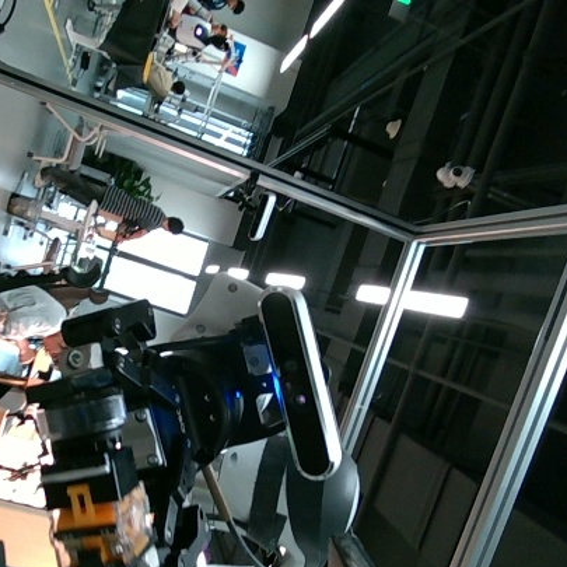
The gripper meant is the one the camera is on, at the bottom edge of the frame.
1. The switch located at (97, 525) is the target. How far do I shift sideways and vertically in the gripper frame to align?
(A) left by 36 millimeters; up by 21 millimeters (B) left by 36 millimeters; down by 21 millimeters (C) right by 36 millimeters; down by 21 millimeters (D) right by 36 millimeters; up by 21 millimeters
B
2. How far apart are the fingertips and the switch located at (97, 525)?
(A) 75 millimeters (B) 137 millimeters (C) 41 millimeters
A
